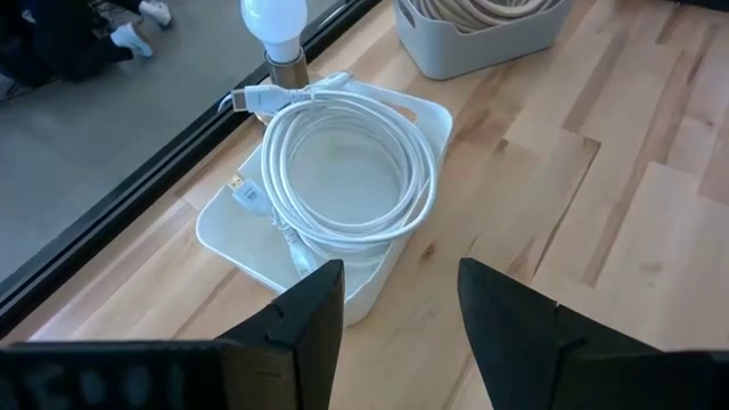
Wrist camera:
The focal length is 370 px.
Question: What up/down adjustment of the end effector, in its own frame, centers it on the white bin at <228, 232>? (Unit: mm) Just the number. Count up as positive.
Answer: -56

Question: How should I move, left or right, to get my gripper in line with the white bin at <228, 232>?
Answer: left

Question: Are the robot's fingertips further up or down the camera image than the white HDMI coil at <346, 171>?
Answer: down

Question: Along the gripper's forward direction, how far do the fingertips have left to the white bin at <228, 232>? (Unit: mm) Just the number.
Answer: 157

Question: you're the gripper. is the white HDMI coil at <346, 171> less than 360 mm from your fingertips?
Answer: yes

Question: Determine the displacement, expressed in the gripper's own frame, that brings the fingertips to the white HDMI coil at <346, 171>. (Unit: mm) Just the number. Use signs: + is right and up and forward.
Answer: [-33, -38, 272]

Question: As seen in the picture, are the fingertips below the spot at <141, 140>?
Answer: yes

